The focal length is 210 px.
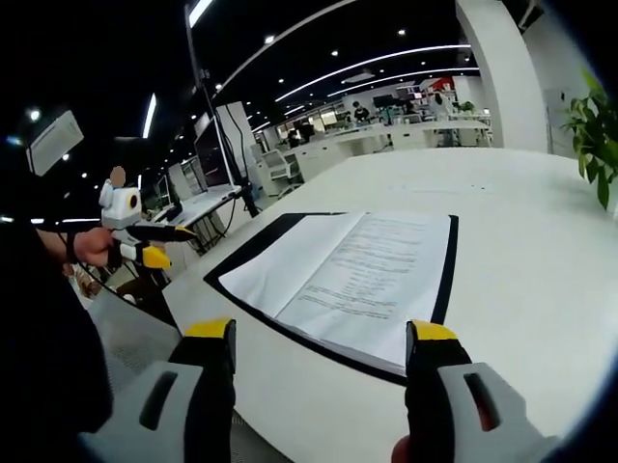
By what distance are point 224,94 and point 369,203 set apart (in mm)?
4913

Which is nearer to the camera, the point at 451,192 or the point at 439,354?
the point at 439,354

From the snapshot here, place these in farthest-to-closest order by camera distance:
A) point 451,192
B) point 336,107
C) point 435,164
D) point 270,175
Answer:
point 336,107
point 270,175
point 435,164
point 451,192

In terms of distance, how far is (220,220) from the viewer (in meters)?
1.878

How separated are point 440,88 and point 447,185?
740.9 centimetres

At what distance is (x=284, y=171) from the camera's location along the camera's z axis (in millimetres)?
3237

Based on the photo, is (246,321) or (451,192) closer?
(246,321)

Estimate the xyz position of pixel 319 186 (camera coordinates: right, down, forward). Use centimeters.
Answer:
(0.9, -19.6, 78.9)

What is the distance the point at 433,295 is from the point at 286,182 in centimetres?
342.9

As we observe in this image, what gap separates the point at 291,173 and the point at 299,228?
2.925 metres

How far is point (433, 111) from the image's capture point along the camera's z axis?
3.129 meters

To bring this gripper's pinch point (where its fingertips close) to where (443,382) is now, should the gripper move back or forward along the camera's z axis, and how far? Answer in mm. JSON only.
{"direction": "back", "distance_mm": 87}

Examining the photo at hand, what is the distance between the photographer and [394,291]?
0.758ft

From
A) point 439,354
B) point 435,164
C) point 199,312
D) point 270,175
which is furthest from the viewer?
point 270,175

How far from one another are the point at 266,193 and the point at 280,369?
371.1 cm

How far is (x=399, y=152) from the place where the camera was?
92.9 cm

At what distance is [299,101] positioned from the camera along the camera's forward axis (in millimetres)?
4947

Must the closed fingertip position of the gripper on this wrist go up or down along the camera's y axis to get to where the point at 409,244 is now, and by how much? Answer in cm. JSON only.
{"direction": "up", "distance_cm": 4.9}

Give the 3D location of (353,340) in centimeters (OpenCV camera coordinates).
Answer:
(3.8, 10.7, 18.9)

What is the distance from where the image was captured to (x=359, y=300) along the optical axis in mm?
240

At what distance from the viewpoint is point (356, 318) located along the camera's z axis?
0.215 metres

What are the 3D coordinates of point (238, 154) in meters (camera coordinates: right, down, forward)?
(-1.710, -1.772, 3.948)

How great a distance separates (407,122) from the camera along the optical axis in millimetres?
2625

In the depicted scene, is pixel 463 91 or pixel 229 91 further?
pixel 463 91

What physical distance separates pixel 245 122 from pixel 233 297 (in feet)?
16.571

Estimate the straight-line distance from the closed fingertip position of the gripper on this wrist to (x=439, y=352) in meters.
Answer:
0.083

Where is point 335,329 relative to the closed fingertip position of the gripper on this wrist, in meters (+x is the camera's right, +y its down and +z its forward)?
(0.017, 0.042, 0.086)
